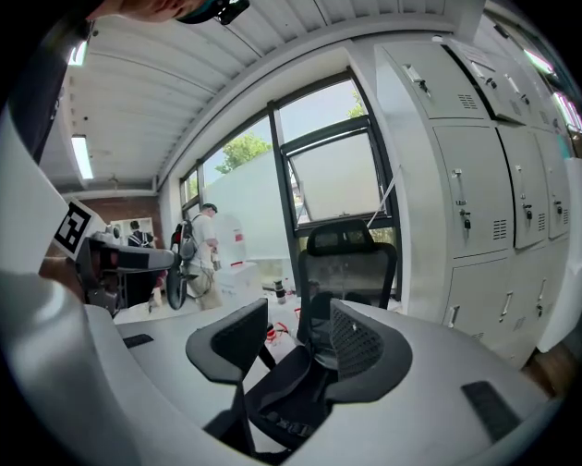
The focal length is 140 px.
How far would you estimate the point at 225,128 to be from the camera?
1.548 metres

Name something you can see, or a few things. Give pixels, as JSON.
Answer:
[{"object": "bag", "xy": [288, 411]}]

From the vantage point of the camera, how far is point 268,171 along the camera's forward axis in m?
1.423

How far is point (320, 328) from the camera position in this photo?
589 mm

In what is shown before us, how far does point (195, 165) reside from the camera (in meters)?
2.171

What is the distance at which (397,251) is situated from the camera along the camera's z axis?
88.5cm

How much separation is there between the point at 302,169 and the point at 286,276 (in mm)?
1139

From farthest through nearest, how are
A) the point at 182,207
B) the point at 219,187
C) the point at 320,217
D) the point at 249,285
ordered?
the point at 182,207 → the point at 219,187 → the point at 320,217 → the point at 249,285

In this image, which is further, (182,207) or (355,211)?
(182,207)

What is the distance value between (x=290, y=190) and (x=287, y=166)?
24.7 cm

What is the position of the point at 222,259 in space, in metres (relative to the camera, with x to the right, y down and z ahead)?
(-0.568, 0.217, 1.076)

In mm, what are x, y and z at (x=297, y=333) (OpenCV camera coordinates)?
(36, 556, 674)

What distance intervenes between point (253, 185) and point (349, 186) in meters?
1.045

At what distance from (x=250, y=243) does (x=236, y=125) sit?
1594 millimetres

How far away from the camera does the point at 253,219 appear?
63.04 inches

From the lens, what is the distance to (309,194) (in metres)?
1.399

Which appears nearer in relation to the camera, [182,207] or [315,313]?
[315,313]

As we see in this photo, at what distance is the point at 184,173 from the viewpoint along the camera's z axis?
2418 mm
